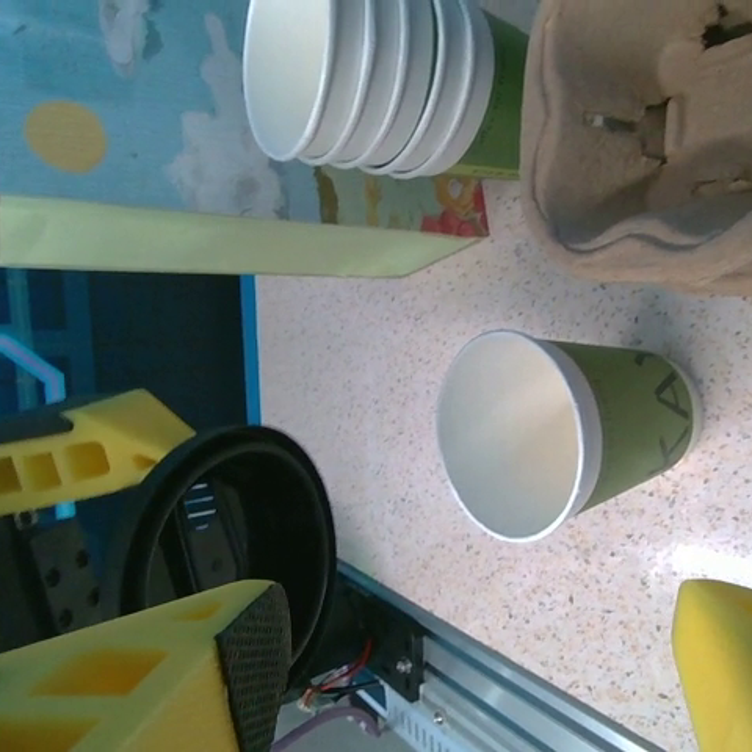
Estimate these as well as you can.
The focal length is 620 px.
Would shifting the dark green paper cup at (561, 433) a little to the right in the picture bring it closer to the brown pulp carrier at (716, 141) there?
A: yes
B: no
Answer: A
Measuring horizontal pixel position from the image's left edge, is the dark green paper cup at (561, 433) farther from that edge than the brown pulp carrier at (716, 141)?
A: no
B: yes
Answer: A
